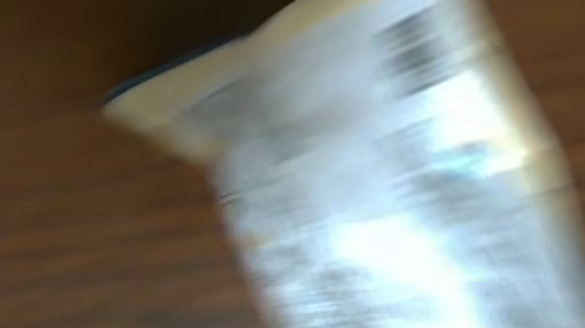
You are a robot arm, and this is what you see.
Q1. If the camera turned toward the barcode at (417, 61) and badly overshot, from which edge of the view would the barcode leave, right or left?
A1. left

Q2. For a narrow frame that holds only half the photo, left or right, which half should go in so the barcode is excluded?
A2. left

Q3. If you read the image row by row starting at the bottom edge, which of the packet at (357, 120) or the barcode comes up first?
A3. the packet

